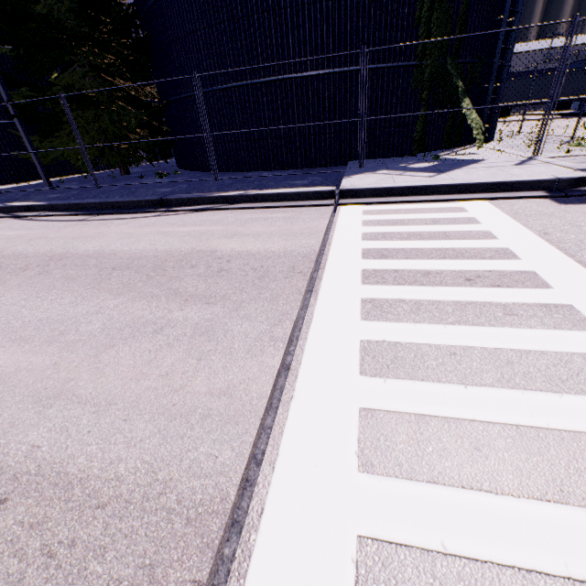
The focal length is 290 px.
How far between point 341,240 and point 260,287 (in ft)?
5.88

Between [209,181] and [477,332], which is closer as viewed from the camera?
[477,332]

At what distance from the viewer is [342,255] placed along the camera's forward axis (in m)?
4.12

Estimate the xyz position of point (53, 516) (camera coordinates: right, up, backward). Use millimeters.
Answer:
(-1237, -1157, -1514)

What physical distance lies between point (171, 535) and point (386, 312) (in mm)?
2273

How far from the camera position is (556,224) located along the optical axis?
441 centimetres

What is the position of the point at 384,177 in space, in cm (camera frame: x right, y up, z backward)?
(236, 300, -759)

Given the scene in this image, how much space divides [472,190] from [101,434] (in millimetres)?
7277

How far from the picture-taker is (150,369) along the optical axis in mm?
2418

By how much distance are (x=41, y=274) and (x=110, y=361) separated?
309 centimetres

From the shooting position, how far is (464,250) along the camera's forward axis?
3.90 meters

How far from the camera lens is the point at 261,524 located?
1.41m

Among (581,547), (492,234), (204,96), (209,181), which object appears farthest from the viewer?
(204,96)

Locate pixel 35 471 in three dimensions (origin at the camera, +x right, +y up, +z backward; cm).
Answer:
(-153, -106, -174)

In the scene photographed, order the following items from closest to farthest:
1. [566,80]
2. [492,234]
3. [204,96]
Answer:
[492,234], [204,96], [566,80]

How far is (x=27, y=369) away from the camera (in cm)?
255

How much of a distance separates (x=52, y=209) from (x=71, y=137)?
668 centimetres

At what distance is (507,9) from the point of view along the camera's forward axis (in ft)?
33.0

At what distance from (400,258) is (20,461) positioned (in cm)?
399

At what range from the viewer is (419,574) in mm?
1205

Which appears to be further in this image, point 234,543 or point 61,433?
point 61,433

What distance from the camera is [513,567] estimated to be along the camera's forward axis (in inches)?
47.2

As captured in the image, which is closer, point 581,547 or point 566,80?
point 581,547
